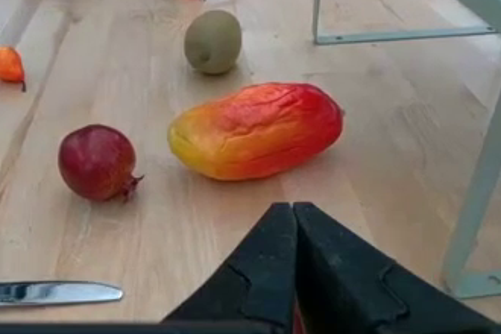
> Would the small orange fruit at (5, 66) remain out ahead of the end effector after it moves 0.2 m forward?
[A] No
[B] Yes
B
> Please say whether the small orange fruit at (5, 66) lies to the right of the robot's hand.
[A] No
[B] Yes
A
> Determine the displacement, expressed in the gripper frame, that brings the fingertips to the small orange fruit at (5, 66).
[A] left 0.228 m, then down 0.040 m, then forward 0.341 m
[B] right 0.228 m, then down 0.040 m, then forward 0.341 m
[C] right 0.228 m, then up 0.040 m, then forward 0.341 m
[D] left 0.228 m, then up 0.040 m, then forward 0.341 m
A
